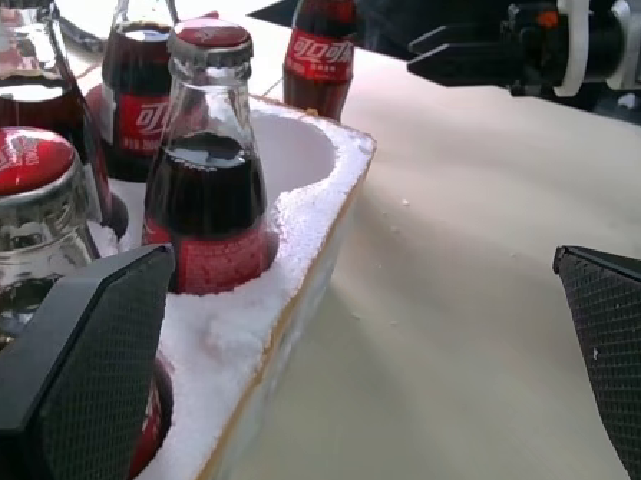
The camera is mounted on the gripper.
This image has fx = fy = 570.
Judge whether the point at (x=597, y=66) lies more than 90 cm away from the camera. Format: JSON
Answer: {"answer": false}
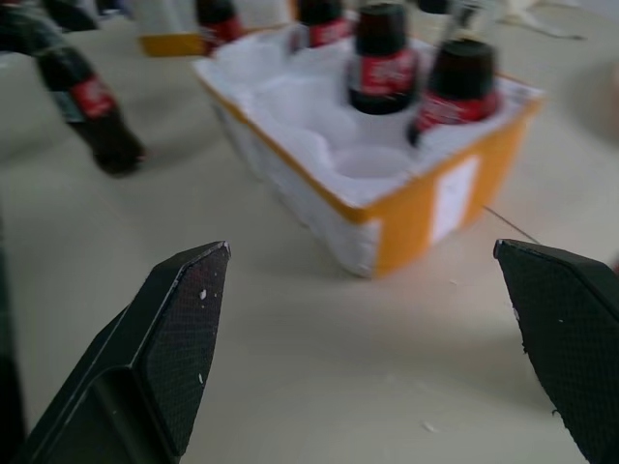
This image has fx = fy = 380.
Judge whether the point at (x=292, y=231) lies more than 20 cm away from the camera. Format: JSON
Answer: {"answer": true}
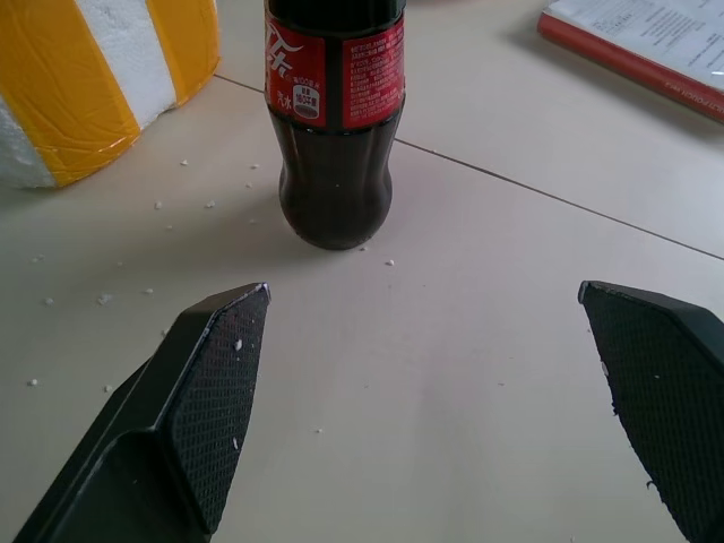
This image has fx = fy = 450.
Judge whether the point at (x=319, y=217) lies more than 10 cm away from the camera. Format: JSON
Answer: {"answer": true}
